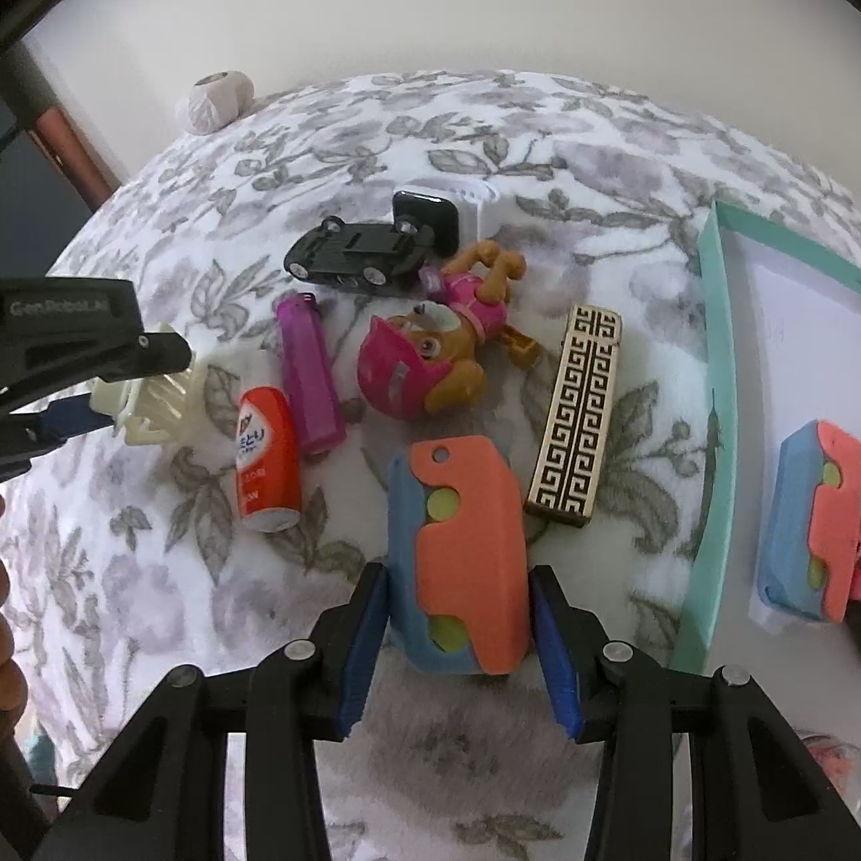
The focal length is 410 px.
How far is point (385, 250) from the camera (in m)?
0.147
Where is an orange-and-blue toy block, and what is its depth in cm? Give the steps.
Pixel: (457, 554)
Edges: (446, 438), (467, 674)
Apparent size = sqrt((467 - 446)^2 + (674 - 438)^2) = 237 px
Physical size: about 6.8 cm
Distance from the camera = focal length * physical size / apparent size = 410 * 6.8 / 237 = 11.8 cm
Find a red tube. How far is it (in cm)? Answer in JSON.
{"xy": [268, 457], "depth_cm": 13.2}
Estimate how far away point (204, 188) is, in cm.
26.3
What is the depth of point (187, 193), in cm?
27.1
